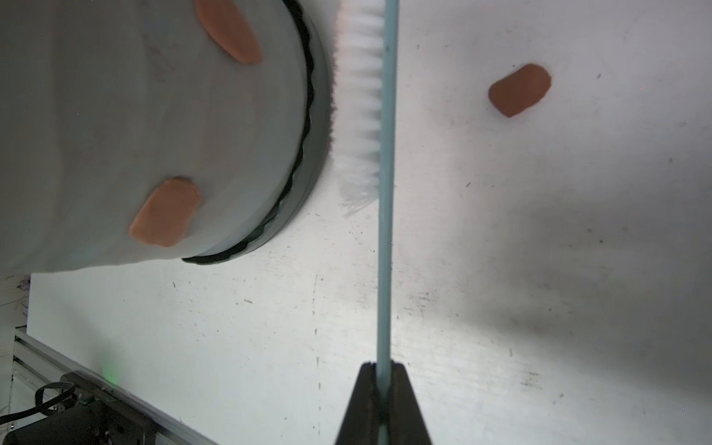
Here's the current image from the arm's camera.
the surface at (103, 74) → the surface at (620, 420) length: 0.238 m
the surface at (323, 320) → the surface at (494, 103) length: 0.163 m
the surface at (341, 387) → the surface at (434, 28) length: 0.216 m
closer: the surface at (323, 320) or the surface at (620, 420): The surface at (620, 420)
